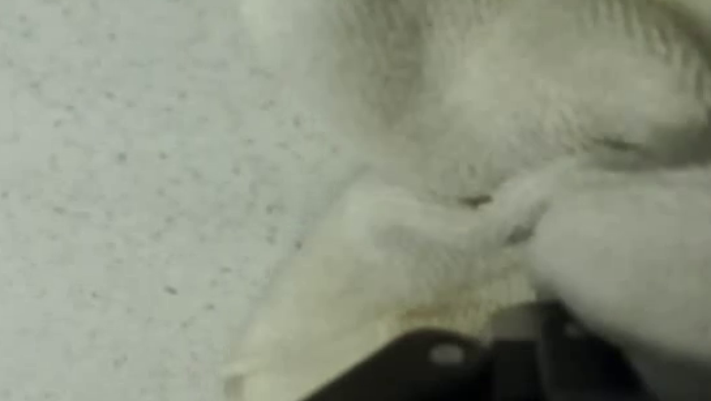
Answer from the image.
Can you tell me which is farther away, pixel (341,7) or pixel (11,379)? pixel (11,379)
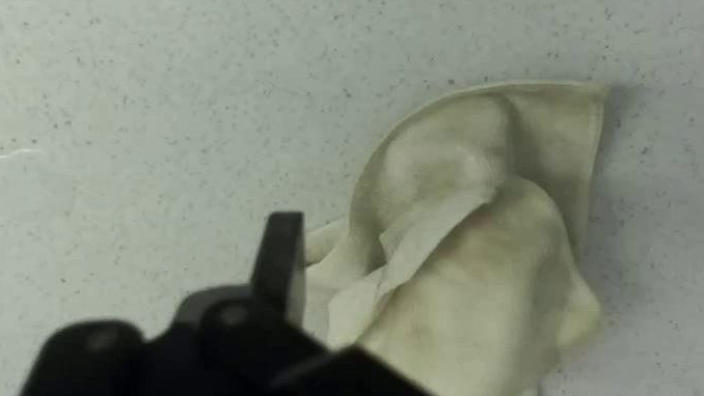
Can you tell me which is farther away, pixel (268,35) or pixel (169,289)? pixel (169,289)
